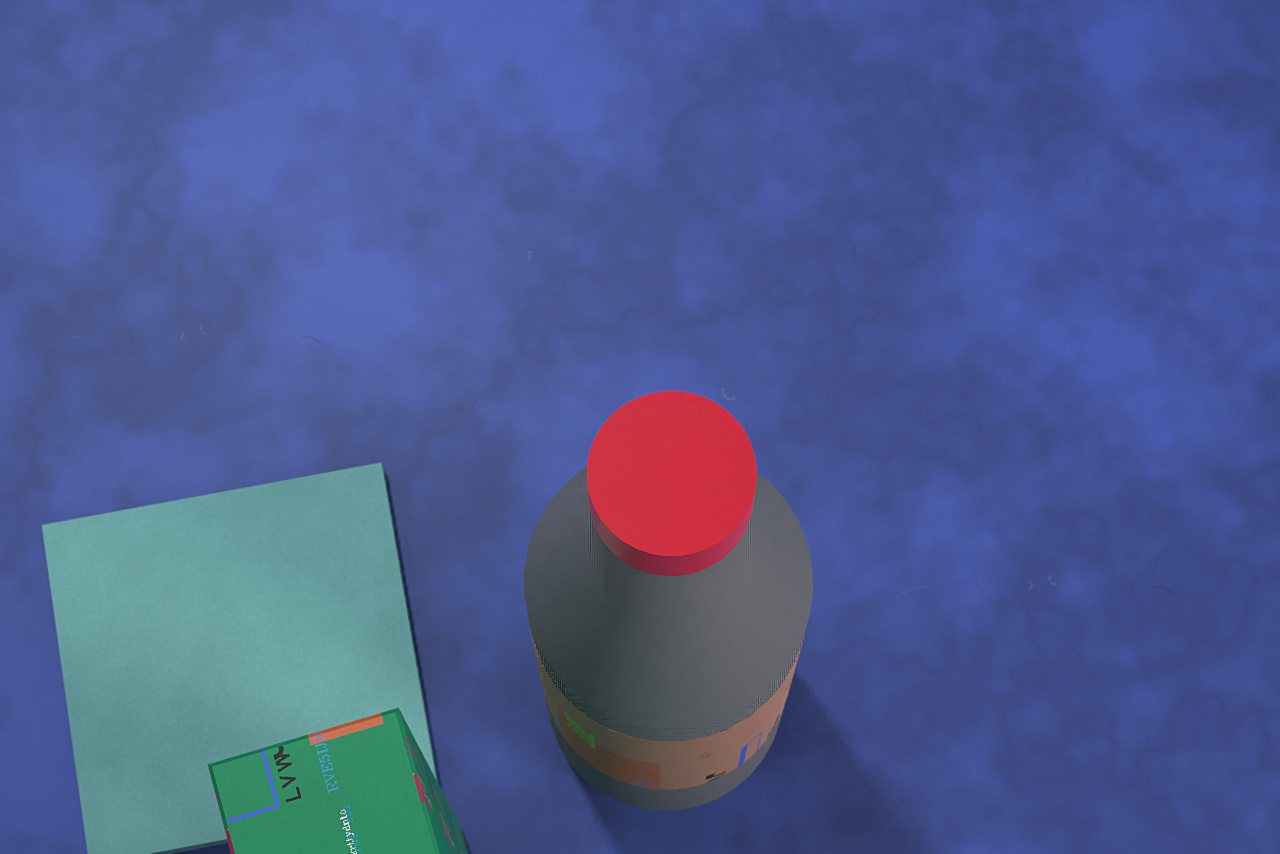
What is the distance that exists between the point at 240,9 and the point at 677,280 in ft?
0.46

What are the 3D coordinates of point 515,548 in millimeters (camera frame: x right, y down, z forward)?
(-32, 31, 738)

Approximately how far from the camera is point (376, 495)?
735 mm

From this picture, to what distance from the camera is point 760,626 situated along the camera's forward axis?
0.57 metres

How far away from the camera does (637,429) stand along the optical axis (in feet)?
1.67

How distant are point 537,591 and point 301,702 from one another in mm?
153

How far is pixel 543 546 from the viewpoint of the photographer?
586 millimetres

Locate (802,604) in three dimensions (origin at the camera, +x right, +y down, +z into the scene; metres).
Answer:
(0.033, 0.036, 0.589)

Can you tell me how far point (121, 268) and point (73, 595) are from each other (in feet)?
0.29

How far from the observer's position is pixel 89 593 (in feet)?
2.39

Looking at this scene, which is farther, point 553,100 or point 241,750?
point 553,100

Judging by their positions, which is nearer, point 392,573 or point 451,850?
point 451,850

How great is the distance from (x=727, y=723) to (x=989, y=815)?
5.53 inches

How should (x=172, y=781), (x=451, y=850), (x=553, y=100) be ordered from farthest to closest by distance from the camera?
(x=553, y=100) → (x=172, y=781) → (x=451, y=850)

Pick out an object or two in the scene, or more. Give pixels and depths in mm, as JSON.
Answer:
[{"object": "tile", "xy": [223, 643], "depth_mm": 725}]

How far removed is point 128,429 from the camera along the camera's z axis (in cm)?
74.7

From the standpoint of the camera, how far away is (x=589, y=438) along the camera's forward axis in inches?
29.37

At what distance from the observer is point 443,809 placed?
0.63 m
